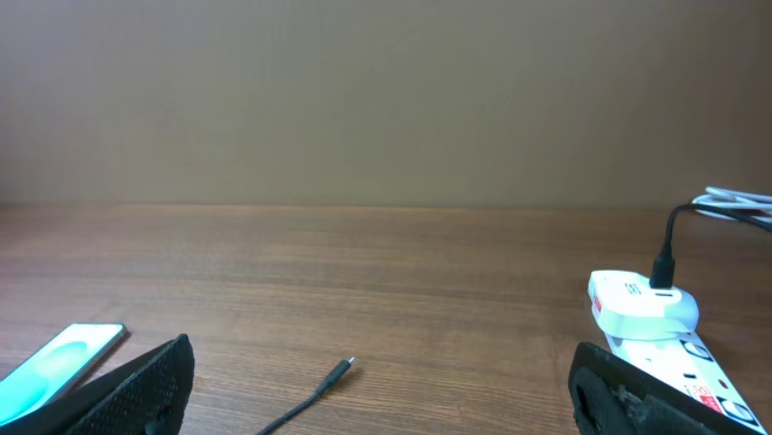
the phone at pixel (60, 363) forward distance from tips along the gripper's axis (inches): 8
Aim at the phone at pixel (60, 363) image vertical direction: down
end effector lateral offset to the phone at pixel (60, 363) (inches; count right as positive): -12
